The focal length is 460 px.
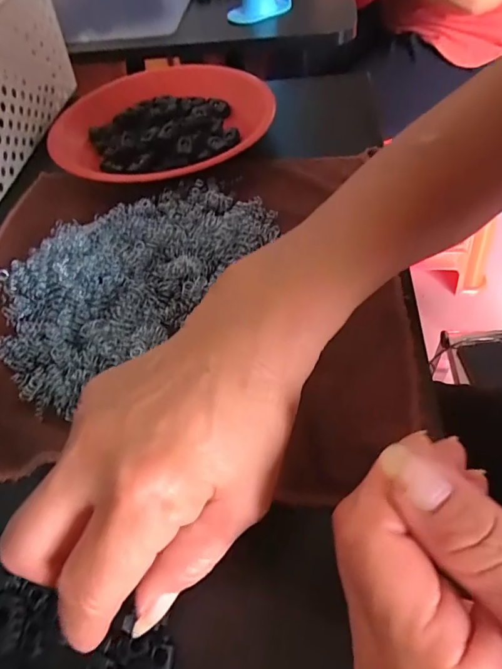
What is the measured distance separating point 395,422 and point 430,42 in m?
0.829

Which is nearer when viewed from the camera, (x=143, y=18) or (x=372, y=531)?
(x=372, y=531)

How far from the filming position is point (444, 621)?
0.116 meters

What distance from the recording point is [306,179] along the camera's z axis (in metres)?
0.355

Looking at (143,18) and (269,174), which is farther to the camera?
(143,18)

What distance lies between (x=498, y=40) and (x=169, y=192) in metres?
0.716

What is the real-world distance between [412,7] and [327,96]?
0.512 m

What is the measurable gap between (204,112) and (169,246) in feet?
0.562

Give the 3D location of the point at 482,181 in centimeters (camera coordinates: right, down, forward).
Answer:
(11.9, -7.9, 23.5)

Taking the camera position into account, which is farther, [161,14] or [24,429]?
[161,14]

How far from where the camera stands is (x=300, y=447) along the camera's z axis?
233 mm

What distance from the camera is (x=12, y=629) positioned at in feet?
0.623

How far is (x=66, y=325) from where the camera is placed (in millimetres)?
273

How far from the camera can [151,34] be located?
0.583 metres

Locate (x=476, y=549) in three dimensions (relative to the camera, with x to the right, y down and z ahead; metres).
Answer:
(0.059, 0.056, 0.118)

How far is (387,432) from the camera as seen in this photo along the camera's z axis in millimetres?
234

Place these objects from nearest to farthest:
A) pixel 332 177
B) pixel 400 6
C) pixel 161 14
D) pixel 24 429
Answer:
pixel 24 429 < pixel 332 177 < pixel 161 14 < pixel 400 6

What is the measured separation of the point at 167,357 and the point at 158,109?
1.085 ft

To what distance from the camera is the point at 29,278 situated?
0.305 m

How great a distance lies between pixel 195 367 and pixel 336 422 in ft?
0.350

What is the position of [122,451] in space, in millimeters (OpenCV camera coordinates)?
(-40, 36, 142)

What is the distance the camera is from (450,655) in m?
0.111

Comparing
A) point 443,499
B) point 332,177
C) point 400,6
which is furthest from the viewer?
point 400,6
